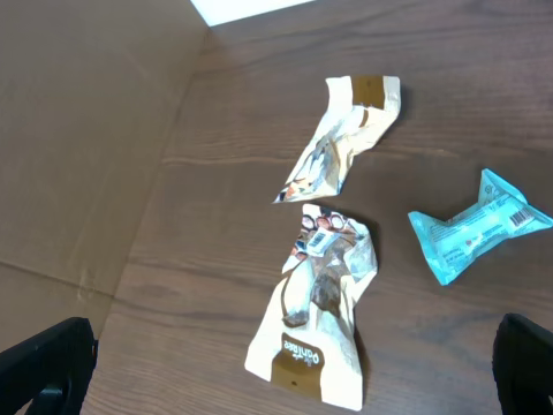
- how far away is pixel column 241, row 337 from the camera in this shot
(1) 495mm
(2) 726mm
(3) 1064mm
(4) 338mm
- (1)
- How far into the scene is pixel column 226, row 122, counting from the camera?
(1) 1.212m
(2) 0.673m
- (2)
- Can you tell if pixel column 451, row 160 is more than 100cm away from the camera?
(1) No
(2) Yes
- (1)
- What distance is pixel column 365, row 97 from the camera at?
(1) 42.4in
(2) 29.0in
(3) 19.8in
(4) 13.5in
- (3)
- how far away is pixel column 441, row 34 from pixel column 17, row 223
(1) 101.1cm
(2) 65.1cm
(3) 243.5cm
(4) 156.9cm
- (2)
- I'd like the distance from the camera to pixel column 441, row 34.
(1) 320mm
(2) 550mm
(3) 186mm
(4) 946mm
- (2)
